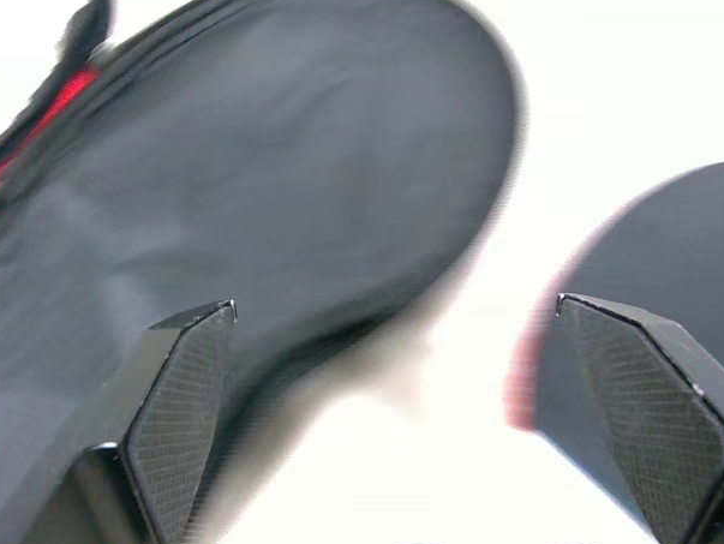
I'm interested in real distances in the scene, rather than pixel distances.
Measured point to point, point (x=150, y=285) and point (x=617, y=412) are 16 centimeters apart.
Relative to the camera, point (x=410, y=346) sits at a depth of 17 centimeters.
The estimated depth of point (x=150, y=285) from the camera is 18 centimeters.
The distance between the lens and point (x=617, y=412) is 9 centimeters.
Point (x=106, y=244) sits 19 centimeters from the camera.
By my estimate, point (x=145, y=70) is 22 centimeters from the camera.
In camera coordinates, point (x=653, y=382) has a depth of 7 centimeters.
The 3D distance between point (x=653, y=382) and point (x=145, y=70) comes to 24 centimeters.
